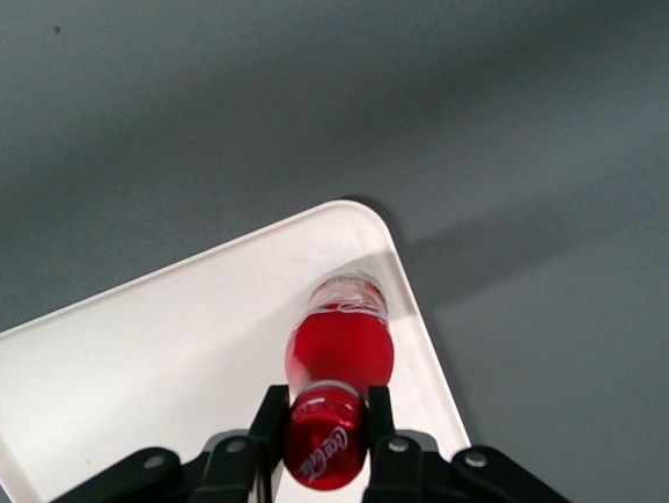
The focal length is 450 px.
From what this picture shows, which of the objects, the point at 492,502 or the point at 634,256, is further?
the point at 634,256

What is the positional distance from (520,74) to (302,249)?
0.620ft

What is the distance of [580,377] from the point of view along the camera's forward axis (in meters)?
0.33

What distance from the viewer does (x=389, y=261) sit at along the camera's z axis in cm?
32.0

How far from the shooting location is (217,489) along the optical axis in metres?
0.09

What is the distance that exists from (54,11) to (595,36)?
355mm

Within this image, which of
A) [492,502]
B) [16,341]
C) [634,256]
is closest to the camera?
[492,502]

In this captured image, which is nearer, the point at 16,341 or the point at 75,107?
the point at 75,107

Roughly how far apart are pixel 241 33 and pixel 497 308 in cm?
26.2

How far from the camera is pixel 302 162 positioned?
0.31 m

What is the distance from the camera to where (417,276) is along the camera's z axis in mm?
324

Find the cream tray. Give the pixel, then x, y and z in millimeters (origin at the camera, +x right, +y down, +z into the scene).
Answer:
[125,362], at (-163, 87, 352)

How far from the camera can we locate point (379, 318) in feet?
0.69

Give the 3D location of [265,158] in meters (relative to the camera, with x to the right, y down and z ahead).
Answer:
(-0.048, -0.065, 0.313)

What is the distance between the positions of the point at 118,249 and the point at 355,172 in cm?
18.4

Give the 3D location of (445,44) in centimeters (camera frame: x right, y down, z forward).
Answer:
(7.3, -13.6, 29.0)

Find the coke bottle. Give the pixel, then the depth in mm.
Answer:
(340,343), 183 mm

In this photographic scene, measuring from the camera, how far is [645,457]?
343 mm

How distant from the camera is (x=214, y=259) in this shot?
0.33 m
